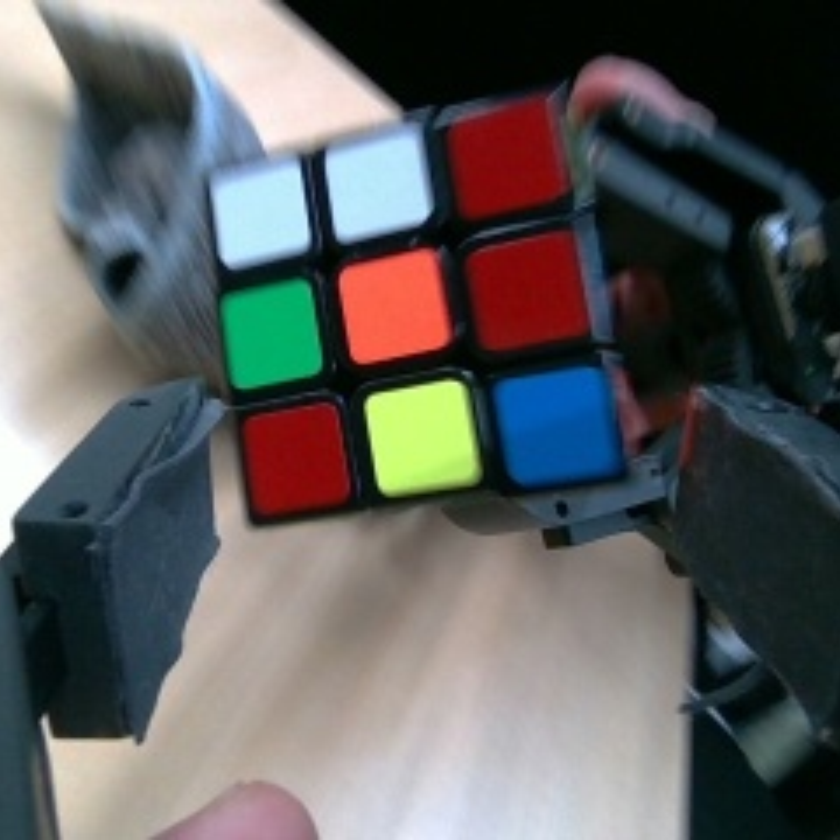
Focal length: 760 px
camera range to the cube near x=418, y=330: 0.144 m
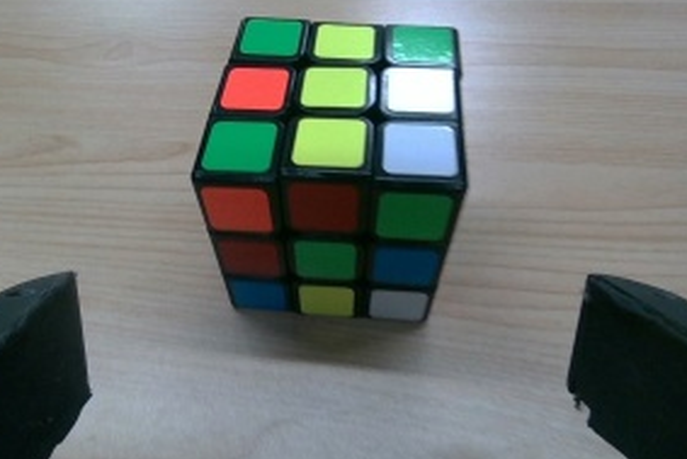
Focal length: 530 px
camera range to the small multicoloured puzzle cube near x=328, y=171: 0.109 m
